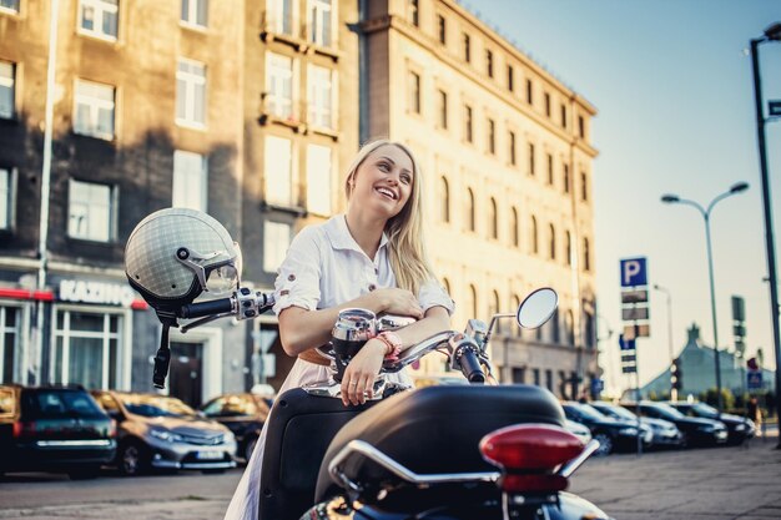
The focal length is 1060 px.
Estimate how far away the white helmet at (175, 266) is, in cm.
276.8
